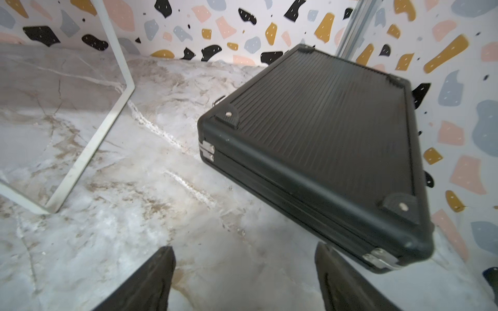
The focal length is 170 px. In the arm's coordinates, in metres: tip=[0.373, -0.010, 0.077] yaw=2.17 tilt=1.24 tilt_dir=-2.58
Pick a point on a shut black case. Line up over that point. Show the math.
Shut black case: at (323, 134)
Going straight down, the gripper lands at: (237, 279)
Gap right in the picture: about 0.074 m
Gap up in the picture: about 0.101 m
Picture right, in the arm's axes = (cos(yaw), sin(yaw)) = (cos(2.17), sin(2.17)) = (-0.564, 0.826)
Picture up, in the arm's axes = (-sin(yaw), cos(yaw)) = (-0.826, -0.564)
Move = gap right * picture right + gap up * picture up = 0.074 * (-0.564, 0.826) + 0.101 * (-0.826, -0.564) = (-0.125, 0.004) m
New position = tip + move = (0.373, -0.010) + (-0.125, 0.004) = (0.248, -0.006) m
Length of the move = sqrt((-0.125)^2 + 0.004^2) = 0.125 m
Lined up before the move (within 0.02 m)? 0.125 >= 0.02, so no
